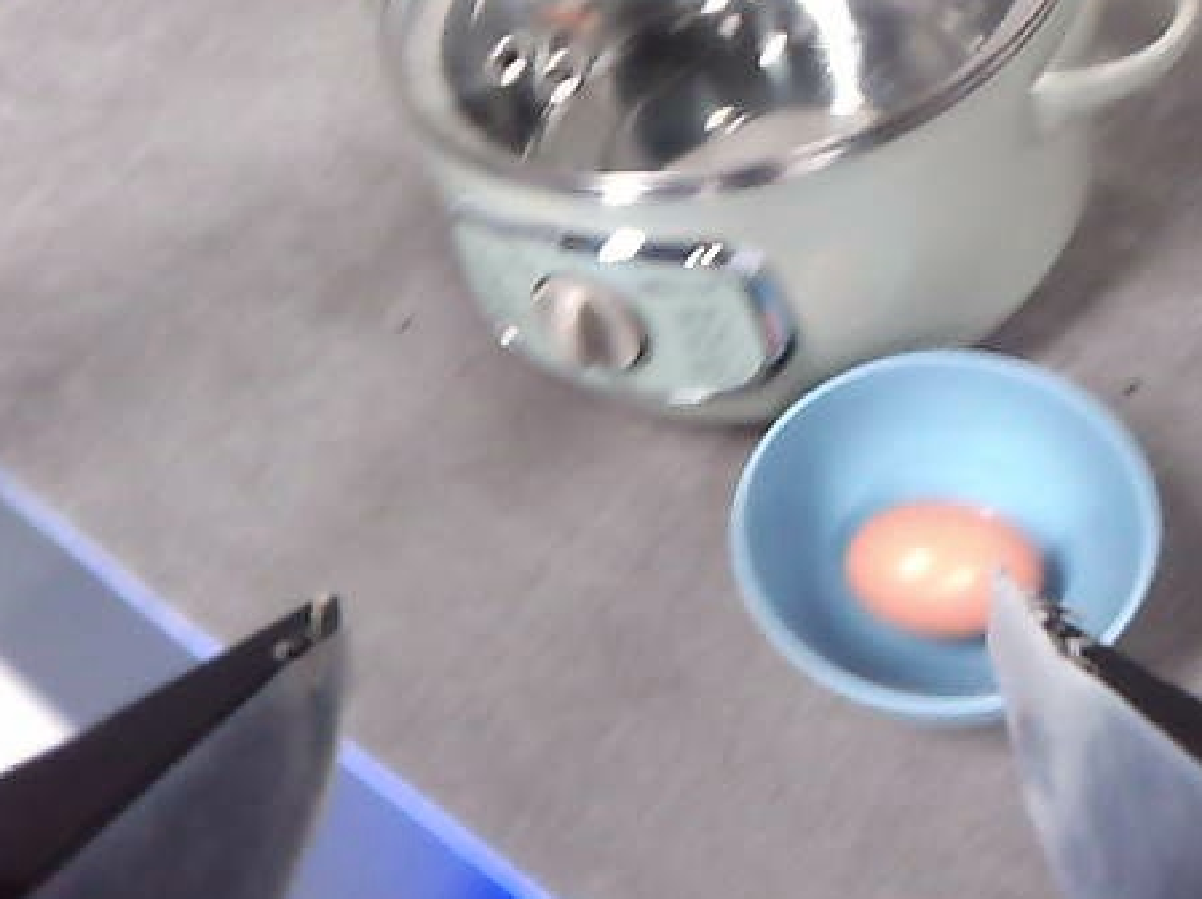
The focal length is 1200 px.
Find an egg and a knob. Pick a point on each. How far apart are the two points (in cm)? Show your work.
Egg: pixel (922, 560), depth ~ 36.6 cm
Knob: pixel (590, 325), depth ~ 37.7 cm
Gap in the image plane ~ 12.5 cm
Depth gap = 37.7 - 36.6 = 1.1 cm
Straight-line distance = sqrt(gap in the image plane**2 + depth gap**2) = sqrt(12.5**2 + 1.1**2) = 12.5 cm
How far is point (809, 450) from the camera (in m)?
0.393
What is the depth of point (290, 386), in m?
0.523
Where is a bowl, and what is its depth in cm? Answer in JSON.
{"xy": [975, 426], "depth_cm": 39.5}
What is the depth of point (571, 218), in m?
0.359
